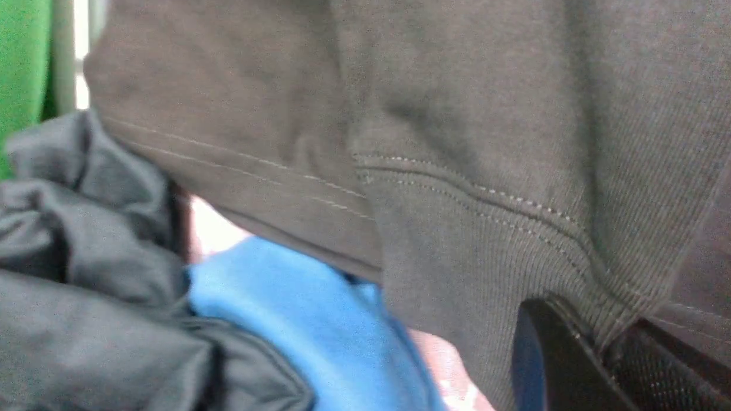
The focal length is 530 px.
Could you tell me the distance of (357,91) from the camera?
15.5cm

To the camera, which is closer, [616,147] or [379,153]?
[616,147]

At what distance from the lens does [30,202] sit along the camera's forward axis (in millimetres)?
187

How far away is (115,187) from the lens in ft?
0.631

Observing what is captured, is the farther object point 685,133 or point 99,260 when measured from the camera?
point 99,260

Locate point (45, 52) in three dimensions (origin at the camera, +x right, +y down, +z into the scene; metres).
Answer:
(-0.123, -0.059, 0.207)

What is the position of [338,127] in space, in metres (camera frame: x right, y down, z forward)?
(-0.008, -0.025, 0.169)

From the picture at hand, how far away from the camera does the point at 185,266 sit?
0.613ft

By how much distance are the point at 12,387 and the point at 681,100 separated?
7.48 inches

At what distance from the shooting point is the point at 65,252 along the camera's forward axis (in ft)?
0.595

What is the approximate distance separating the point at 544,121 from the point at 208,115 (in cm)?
11.3

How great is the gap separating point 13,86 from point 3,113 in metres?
0.011

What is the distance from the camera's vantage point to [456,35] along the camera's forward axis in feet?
0.438

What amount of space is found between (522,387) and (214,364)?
89mm

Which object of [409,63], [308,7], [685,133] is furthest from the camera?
[308,7]

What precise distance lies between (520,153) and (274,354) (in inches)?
3.52

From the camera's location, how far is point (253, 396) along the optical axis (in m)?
0.151

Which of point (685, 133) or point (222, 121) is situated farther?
point (222, 121)

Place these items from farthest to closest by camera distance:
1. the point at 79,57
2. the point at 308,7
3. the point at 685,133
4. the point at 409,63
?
the point at 79,57
the point at 308,7
the point at 409,63
the point at 685,133

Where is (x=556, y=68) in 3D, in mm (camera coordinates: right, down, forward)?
(44, -31, 122)

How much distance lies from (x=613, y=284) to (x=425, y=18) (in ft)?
0.260

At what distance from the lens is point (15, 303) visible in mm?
162

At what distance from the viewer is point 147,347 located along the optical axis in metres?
0.158
